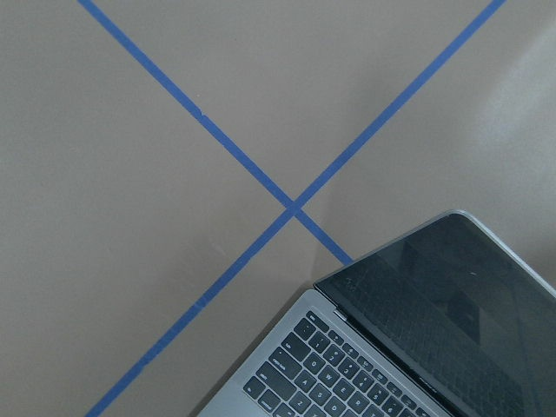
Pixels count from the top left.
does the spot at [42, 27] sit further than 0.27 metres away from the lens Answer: yes
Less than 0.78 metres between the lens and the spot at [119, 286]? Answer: yes
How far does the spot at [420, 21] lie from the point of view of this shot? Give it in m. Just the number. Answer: 0.418
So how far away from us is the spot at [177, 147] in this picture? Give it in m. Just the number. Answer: 0.409
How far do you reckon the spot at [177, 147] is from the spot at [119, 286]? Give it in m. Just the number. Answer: 0.151
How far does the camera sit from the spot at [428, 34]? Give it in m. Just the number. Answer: 0.417
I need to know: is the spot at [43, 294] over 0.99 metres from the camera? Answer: no
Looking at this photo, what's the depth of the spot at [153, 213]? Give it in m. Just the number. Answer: 0.407
